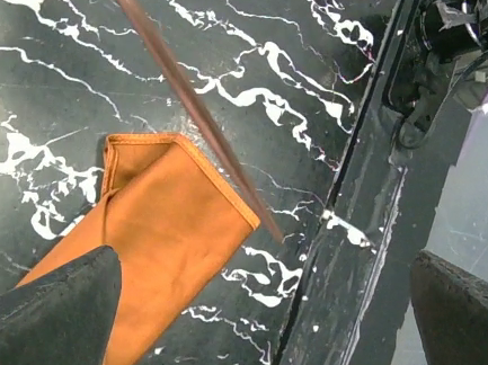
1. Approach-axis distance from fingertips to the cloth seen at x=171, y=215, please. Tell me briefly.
About 12.8 cm, forward only.
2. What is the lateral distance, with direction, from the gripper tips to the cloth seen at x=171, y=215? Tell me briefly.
Roughly 6.7 cm left.
